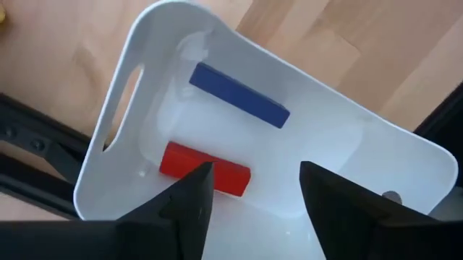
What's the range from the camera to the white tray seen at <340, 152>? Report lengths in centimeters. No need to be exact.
approx. 21 cm
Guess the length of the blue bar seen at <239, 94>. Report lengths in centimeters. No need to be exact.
approx. 8 cm
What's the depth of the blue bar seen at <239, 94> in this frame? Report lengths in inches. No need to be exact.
approx. 7 in
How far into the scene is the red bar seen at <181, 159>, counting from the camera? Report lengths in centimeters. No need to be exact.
approx. 19 cm
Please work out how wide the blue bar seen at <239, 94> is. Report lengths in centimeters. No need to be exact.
approx. 2 cm
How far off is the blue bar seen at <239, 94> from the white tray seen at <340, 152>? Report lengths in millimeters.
approx. 110 mm
